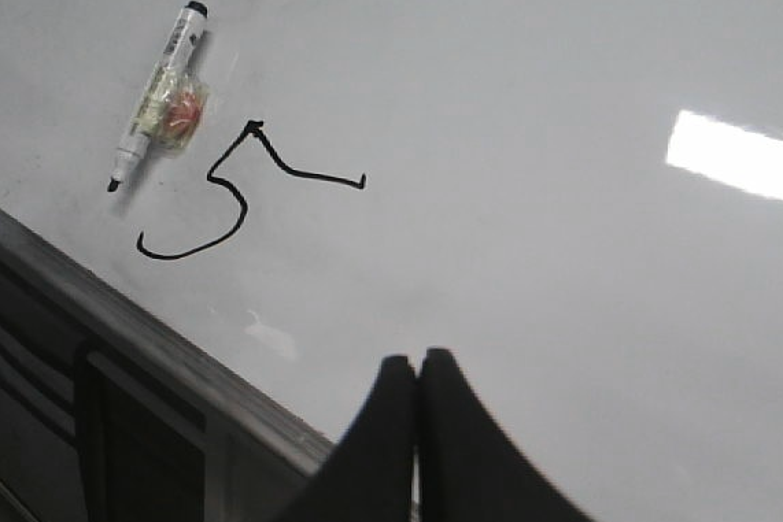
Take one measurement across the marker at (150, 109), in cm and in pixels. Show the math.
Actual size: about 13.2 cm
Endpoints: (113, 191), (201, 2)
Apparent size = sqrt((201 - 113)^2 + (191 - 2)^2) = 208 px
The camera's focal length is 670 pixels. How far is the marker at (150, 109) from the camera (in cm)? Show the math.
Distance = focal length * actual size / apparent size = 670 * 13.2 / 208 = 42.5 cm
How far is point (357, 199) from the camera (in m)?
0.365
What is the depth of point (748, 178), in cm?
30.4
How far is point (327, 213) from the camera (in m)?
0.368
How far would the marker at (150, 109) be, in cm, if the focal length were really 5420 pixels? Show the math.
Distance = focal length * actual size / apparent size = 5420 * 13.2 / 208 = 344.0 cm
